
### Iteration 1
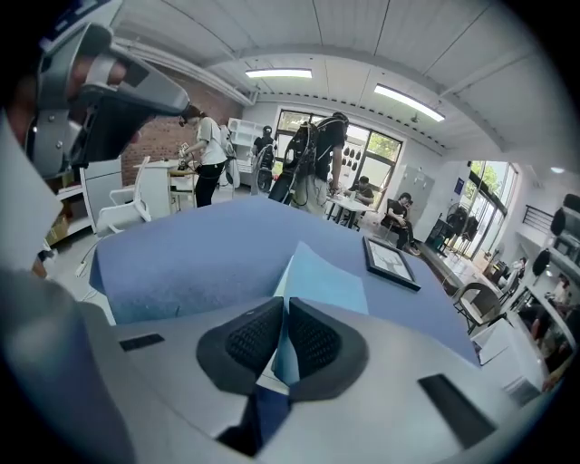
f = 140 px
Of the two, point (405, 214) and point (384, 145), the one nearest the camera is point (405, 214).
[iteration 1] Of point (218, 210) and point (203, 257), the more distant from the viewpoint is point (218, 210).

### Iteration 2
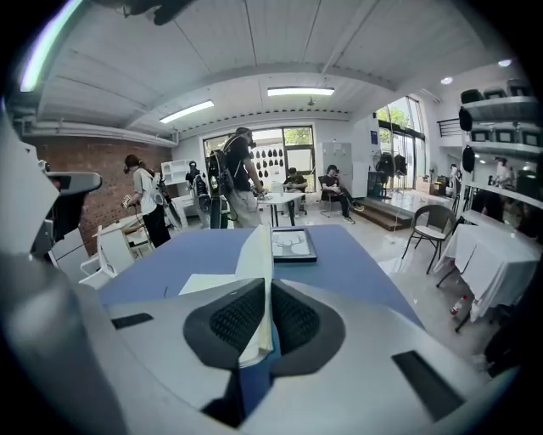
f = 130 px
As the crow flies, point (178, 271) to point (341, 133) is 501 centimetres.
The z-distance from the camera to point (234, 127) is 358 centimetres.
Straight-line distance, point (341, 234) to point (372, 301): 30 centimetres.
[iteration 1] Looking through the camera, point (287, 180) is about 119 centimetres away.
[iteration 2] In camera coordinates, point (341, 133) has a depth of 349 centimetres.
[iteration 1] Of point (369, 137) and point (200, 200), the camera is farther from point (369, 137).
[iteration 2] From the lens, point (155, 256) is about 41 centimetres away.
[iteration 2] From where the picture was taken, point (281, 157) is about 402 centimetres away.
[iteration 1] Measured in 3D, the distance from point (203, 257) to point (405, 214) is 362 centimetres.
